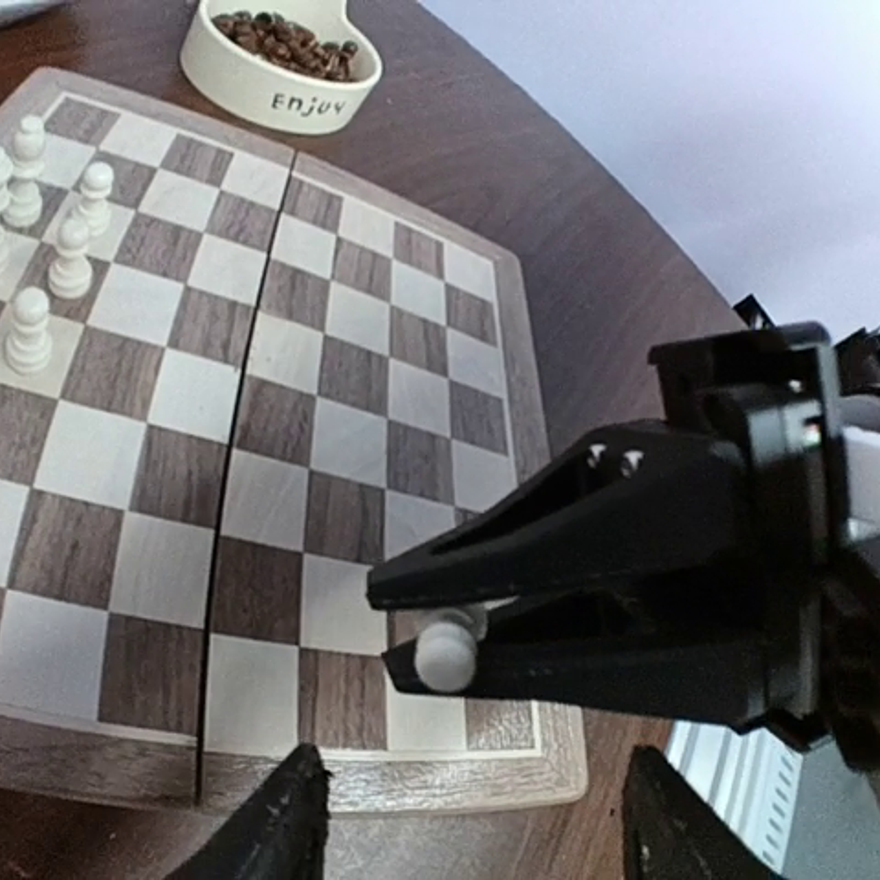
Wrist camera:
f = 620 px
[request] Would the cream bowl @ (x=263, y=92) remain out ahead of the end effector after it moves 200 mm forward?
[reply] yes
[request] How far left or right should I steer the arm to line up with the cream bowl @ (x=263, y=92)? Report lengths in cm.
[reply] left: 12.1 cm
